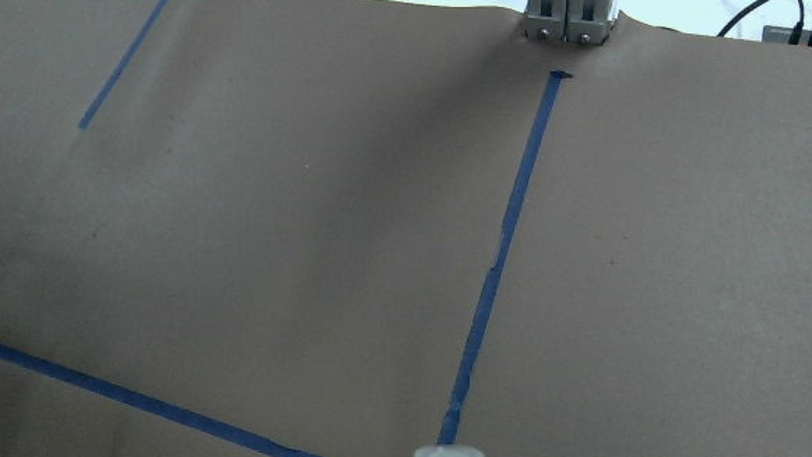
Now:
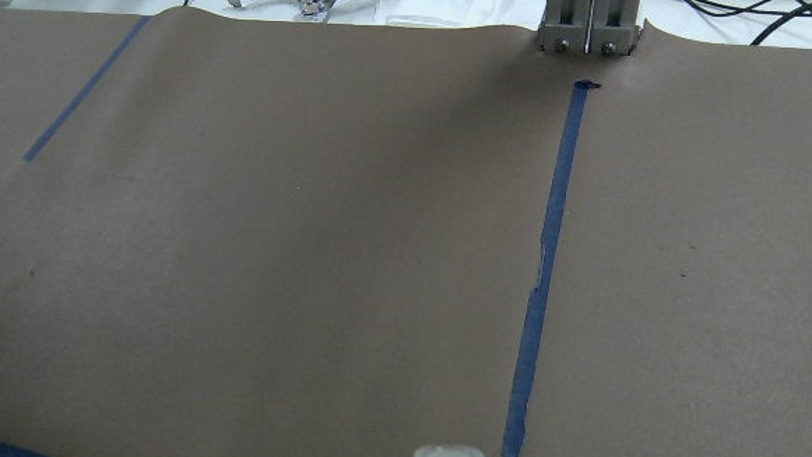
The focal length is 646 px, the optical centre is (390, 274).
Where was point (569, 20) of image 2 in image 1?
[549, 11]
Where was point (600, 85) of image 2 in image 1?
[572, 76]
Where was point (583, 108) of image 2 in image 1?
[554, 98]
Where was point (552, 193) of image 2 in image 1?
[517, 181]
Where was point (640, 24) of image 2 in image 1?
[614, 16]
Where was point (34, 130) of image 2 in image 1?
[84, 99]
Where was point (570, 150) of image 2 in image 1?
[538, 140]
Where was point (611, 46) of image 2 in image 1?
[586, 37]
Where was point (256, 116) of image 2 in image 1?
[273, 93]
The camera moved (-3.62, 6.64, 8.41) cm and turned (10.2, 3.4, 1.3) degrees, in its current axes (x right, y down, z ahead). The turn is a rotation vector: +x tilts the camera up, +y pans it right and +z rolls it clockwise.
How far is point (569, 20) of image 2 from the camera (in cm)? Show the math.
Same point in image 1: (549, 11)
Lens distortion: small
Without the rotation = (549, 11) rotated by (-10.2, -3.4, -1.3) degrees = (497, 137)
Parallax in y = 137 − 20 = 117 px
Pixels from centre = 137 − 274 = -137 px
Depth = (focal length × move down − pixels from centre × move ahead) / parallax = (646 × 6.64 − (-137) × 8.41) / 117 = (4289.44 − (-1152.17)) / 117 = 5441.61 / 117 = 46.5 cm
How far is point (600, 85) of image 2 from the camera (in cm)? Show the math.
Same point in image 1: (572, 76)
Lens distortion: small
Without the rotation = (572, 76) rotated by (-10.2, -3.4, -1.3) degrees = (522, 195)
Parallax in y = 195 − 85 = 110 px
Pixels from centre = 195 − 274 = -79 px
Depth = (focal length × move down − pixels from centre × move ahead) / parallax = (646 × 6.64 − (-79) × 8.41) / 110 = (4289.44 − (-664.39)) / 110 = 4953.83 / 110 = 45.0 cm
